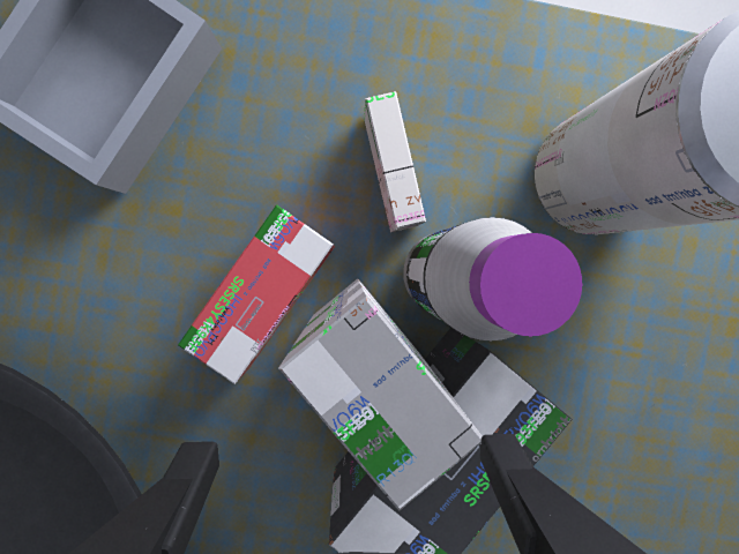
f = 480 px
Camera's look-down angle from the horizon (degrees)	87 deg
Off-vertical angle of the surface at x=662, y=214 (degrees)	0 deg
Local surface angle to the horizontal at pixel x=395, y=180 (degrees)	0 deg
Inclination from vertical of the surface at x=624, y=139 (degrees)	0 deg
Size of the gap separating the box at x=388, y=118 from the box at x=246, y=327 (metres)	0.031 m
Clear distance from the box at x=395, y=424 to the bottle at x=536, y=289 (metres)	0.016 m
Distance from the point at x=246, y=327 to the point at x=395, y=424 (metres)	0.116 m
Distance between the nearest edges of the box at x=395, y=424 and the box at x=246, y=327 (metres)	0.012 m
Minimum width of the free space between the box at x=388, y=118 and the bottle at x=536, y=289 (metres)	0.007 m
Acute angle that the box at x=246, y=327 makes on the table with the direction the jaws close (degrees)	54 deg
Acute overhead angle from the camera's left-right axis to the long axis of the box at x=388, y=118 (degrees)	77 deg
